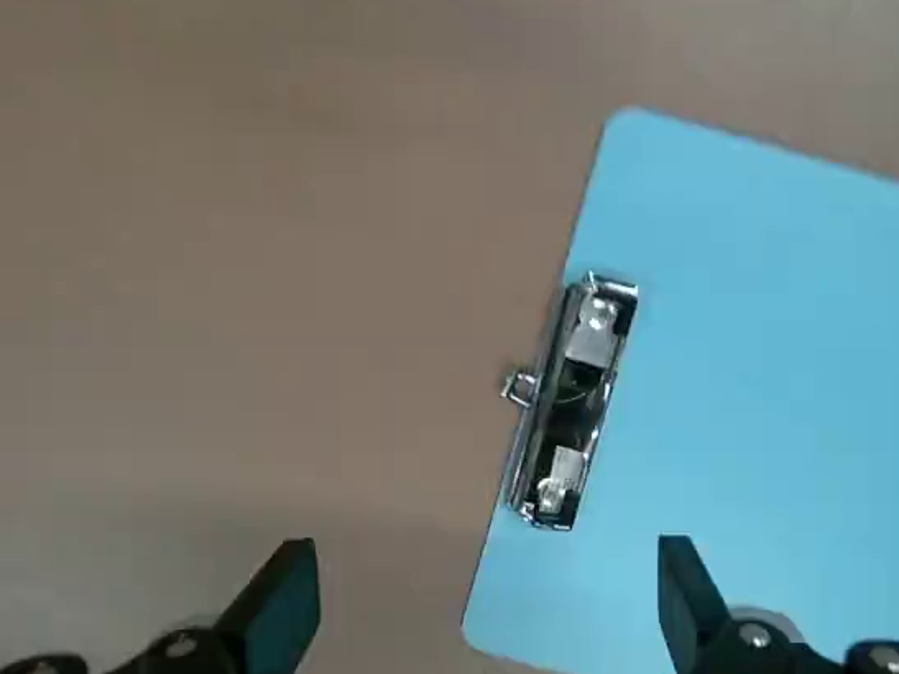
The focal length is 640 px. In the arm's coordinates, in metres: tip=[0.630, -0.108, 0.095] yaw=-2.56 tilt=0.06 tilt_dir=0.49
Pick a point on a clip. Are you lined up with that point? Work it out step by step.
Clip: pixel (567, 401)
Where the gripper would land: (520, 440)
Gap right in the image ≈ 0.018 m
Gap up in the image ≈ 0.015 m
Image right, in the arm's axes = (cos(yaw), sin(yaw)) = (cos(-2.56), sin(-2.56)) = (-0.836, -0.549)
Image up, in the arm's axes = (-sin(yaw), cos(yaw)) = (0.549, -0.836)
Move = gap right * image right + gap up * image up = 0.018 * (-0.836, -0.549) + 0.015 * (0.549, -0.836) = (-0.007, -0.022) m
Goal = tip + move = (0.630, -0.108) + (-0.007, -0.022) = (0.623, -0.130) m
Length of the move = sqrt((-0.007)^2 + (-0.022)^2) = 0.023 m
Lined up (within 0.02 m)? 0.023 >= 0.02, so no
